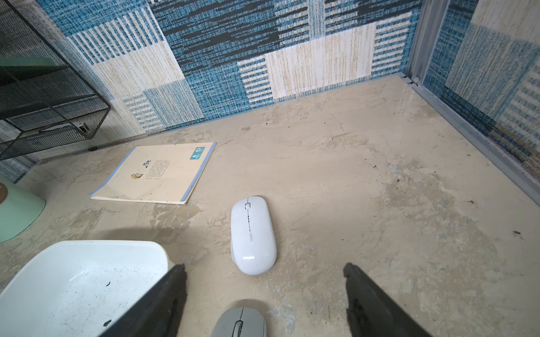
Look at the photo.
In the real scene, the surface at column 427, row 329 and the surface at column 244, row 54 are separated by 54.2 centimeters, point to point.
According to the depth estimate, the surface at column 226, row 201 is 35.0 centimeters from the camera.
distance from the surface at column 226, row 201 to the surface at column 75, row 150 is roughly 65.3 centimeters
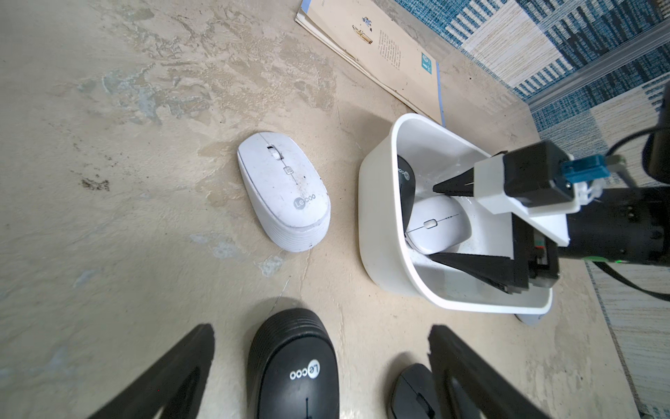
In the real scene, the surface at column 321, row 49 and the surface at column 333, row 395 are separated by 32.1 centimeters, point to point.
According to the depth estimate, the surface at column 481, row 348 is 27.3 centimeters from the camera.
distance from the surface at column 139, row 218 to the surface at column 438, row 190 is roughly 27.8 centimeters
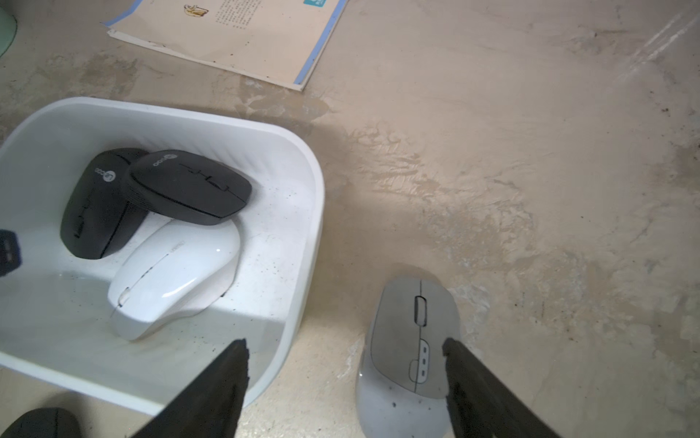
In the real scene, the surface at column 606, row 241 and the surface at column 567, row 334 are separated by 7.9 centimeters, point to point.
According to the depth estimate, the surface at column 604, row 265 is 19.3 centimeters from the camera.
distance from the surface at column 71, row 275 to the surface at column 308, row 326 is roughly 22.4 centimeters
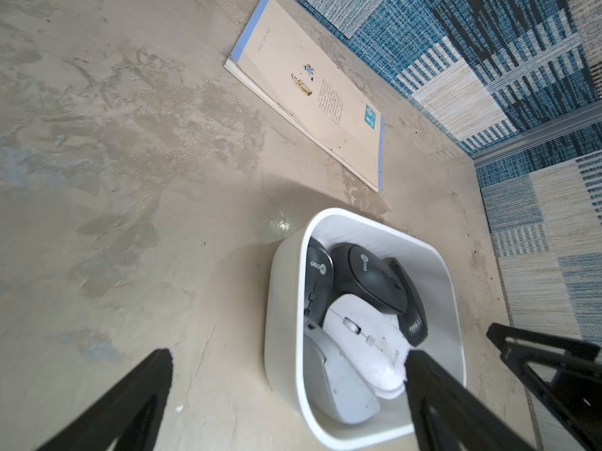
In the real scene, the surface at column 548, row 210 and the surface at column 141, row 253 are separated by 89.8 centimeters, point to point.
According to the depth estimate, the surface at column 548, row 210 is 67.1 centimeters from the camera.
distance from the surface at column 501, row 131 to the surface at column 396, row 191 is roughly 50.3 centimeters
